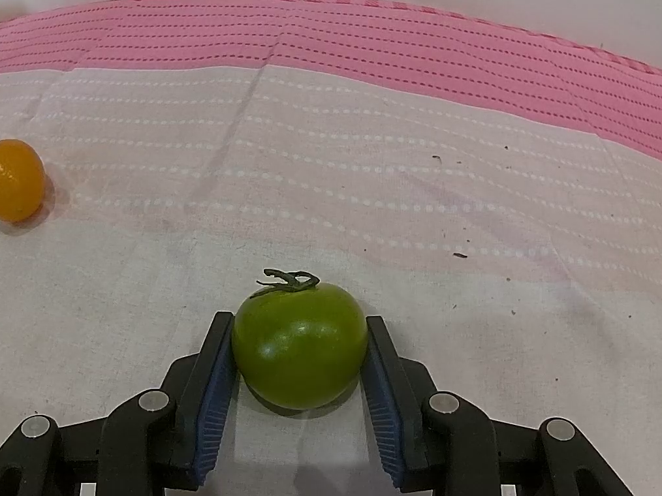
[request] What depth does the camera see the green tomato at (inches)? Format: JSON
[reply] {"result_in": 4}
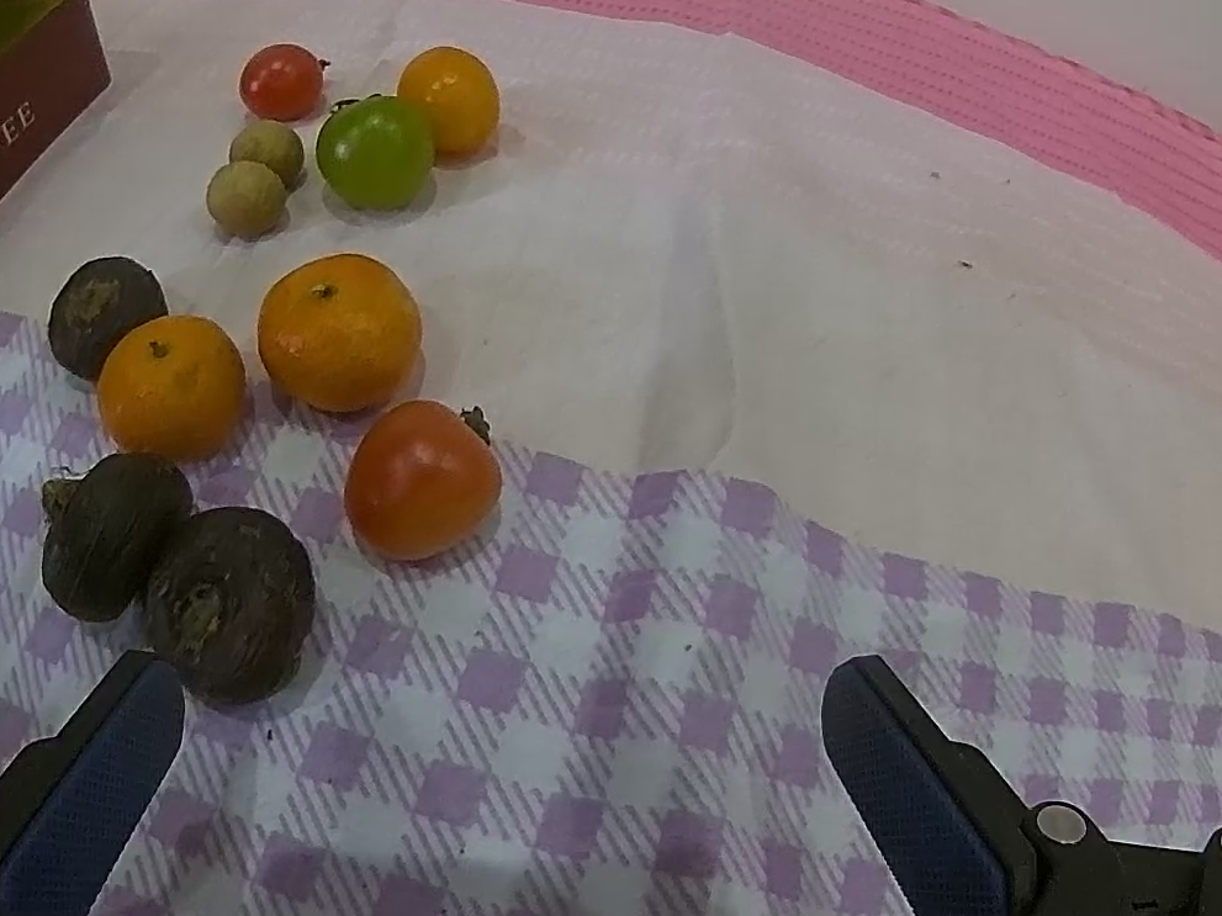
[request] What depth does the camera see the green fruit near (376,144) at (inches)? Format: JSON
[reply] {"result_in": 9}
